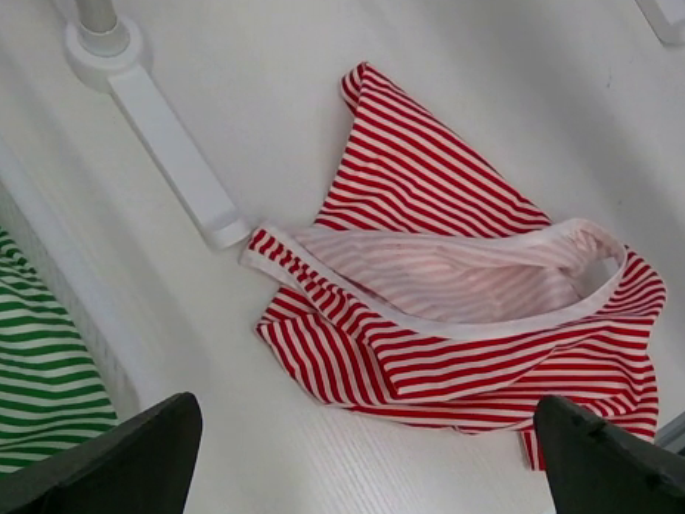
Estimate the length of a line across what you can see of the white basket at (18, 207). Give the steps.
Physical size: about 3.4 cm
Edge pixels: (3, 226), (44, 199)
Size in pixels = sqrt((44 - 3)^2 + (226 - 199)^2) = 49 px
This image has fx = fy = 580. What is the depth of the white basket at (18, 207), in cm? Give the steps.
Depth = focal length * physical size / size in pixels = 580 * 3.4 / 49 = 40.2 cm
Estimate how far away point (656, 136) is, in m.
0.549
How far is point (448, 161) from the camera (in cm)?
47.7
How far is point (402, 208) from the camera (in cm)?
46.7
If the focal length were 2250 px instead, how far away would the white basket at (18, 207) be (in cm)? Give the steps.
Depth = focal length * physical size / size in pixels = 2250 * 3.4 / 49 = 156.1 cm
